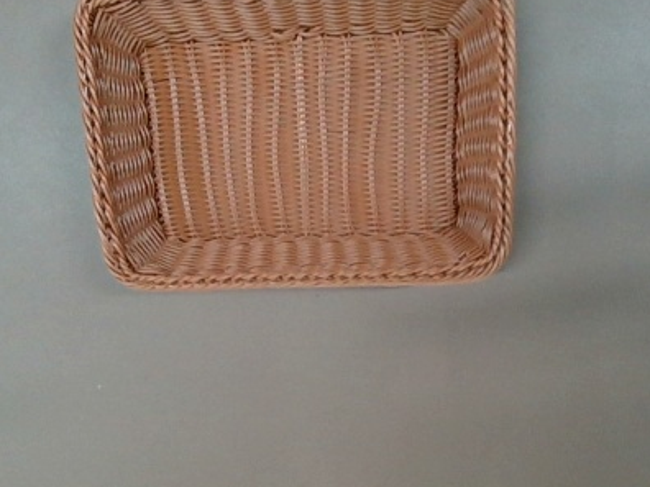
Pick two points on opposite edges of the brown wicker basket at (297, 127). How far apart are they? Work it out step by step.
Real size ≈ 34.3 cm
Opposite edges: (88, 138), (513, 121)
Size in the image = √((513 - 88)² + (138 - 121)²) = 425 px
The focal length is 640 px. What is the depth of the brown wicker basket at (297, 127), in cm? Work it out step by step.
Distance from the camera = focal length × real size / size in the image = 640 × 34.3 / 425 = 51.7 cm
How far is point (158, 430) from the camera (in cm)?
64.2
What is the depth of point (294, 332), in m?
0.61
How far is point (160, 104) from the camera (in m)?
0.56
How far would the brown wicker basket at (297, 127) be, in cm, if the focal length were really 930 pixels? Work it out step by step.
Distance from the camera = focal length × real size / size in the image = 930 × 34.3 / 425 = 75.1 cm
